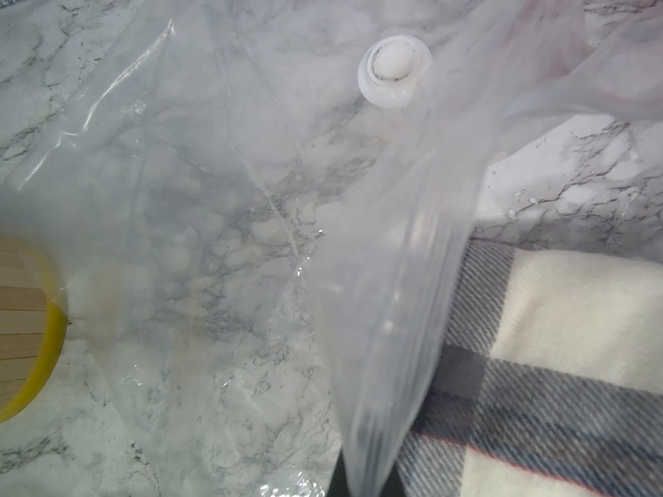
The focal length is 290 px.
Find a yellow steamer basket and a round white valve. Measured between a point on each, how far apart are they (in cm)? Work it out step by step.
Yellow steamer basket: pixel (25, 323), depth ≈ 22.7 cm
Round white valve: pixel (397, 59), depth ≈ 22.6 cm
Gap across the image ≈ 35.3 cm
Depth gap = 22.7 − 22.6 = 0.1 cm
Total distance = √(gap across the image² + depth gap²) = √(35.3² + 0.1²) = 35.3 cm
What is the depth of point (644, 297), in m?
0.121
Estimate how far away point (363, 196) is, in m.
0.224
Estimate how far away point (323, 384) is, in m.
0.211
